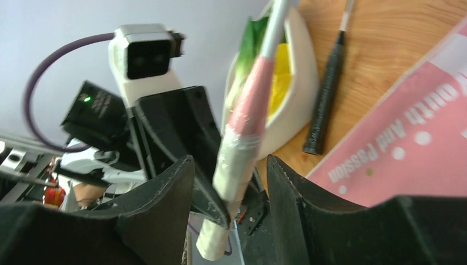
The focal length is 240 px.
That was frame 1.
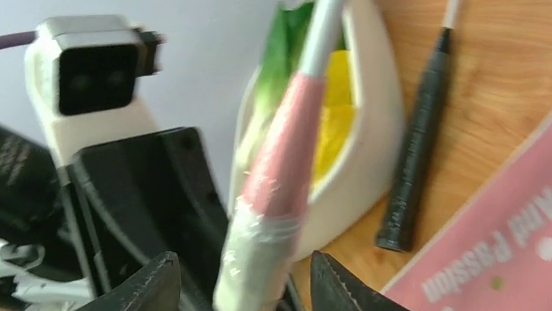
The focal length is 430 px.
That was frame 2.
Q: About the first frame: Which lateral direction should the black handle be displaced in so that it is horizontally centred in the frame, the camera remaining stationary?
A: Left
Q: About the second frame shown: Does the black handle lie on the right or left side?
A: Right
